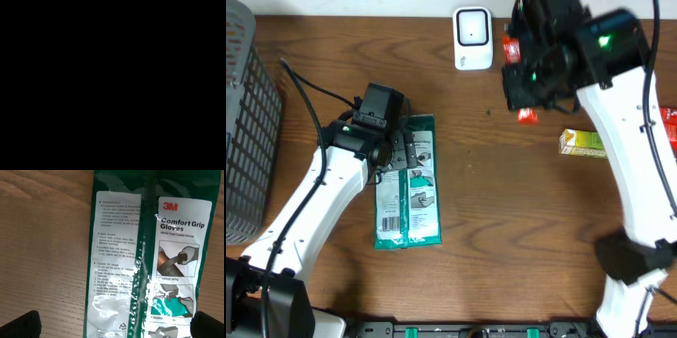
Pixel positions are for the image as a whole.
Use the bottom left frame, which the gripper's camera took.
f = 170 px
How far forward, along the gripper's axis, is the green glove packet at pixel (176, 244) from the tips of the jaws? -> 10.5 cm
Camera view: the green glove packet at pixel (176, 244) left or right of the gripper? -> right
